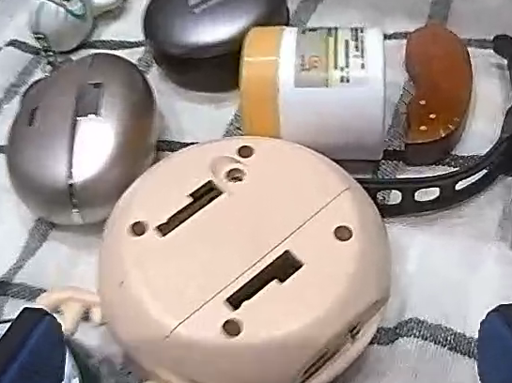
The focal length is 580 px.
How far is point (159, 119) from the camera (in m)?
0.20
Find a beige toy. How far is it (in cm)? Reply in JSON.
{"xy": [241, 255], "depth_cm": 12.4}
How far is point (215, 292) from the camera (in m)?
0.12
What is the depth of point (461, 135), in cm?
17.6
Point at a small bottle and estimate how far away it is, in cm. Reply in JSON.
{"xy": [309, 86], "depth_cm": 15.1}
